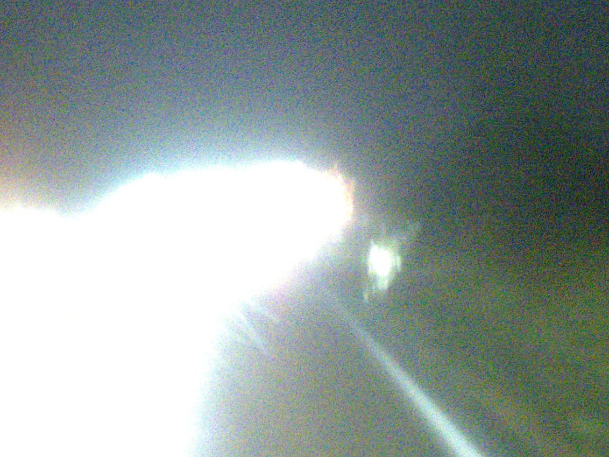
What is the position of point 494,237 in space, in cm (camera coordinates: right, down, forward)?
(415, 19, 4030)

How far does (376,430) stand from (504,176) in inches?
1080

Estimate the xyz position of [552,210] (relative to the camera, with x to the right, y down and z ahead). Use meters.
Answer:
(4.38, -0.31, 32.54)

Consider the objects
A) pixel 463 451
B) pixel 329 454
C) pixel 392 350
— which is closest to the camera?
pixel 329 454

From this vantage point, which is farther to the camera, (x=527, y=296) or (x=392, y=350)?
(x=527, y=296)

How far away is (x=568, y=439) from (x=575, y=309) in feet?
55.3

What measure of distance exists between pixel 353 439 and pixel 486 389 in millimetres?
4246

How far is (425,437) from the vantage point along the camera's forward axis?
12.8m

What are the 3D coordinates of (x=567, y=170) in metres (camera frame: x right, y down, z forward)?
(5.35, -1.18, 37.57)

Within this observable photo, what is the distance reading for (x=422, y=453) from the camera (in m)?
12.0

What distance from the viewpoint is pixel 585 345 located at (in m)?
23.9

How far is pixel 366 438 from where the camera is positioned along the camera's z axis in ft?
40.8

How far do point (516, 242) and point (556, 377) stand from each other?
19.9 m

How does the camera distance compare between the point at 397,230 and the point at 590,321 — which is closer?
the point at 590,321

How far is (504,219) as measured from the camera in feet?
131

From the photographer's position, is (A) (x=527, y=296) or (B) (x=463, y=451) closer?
(B) (x=463, y=451)

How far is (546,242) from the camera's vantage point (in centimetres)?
3274

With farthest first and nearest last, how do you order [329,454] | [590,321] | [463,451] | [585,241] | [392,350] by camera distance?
[585,241], [590,321], [392,350], [463,451], [329,454]

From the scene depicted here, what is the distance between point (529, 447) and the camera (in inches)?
488

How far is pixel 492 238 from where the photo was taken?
40.2 metres

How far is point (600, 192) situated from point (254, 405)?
17275mm

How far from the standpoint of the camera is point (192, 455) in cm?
1135

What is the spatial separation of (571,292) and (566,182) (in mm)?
4829
